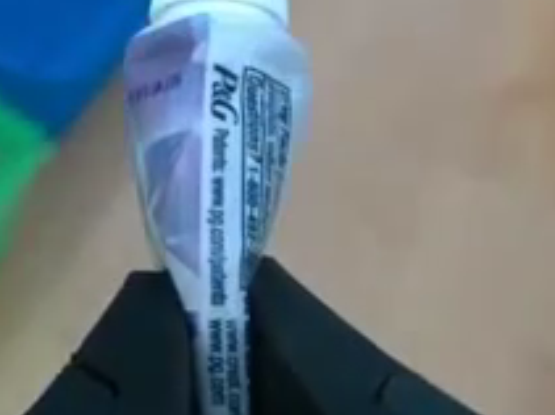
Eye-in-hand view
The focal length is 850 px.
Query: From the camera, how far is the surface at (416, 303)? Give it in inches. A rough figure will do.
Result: 11in
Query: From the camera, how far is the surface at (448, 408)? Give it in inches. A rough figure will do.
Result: 3in
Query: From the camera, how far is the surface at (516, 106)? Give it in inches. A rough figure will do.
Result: 13in
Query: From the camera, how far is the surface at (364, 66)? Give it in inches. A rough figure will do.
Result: 13in
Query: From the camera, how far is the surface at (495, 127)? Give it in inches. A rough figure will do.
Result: 13in
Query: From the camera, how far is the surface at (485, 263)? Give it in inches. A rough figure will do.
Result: 12in
